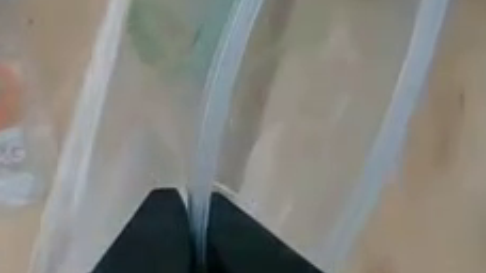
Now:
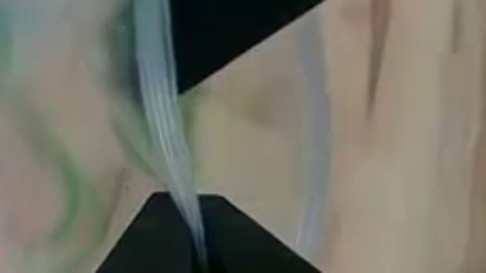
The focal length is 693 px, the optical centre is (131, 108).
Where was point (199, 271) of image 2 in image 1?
on the gripper
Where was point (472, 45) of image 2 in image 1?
out of view
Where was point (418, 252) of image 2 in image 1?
out of view
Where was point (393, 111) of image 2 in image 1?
out of view
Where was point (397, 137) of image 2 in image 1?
out of view
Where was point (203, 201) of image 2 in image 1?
on the gripper
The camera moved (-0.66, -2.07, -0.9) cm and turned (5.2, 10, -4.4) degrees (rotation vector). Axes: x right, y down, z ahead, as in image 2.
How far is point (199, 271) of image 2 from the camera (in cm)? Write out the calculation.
Match in image 1: it moves with the camera, so can't triangulate
Estimated depth ~ 8.4 cm
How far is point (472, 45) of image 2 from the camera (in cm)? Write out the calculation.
Match in image 1: out of view, so can't triangulate
Estimated depth ~ 32.3 cm
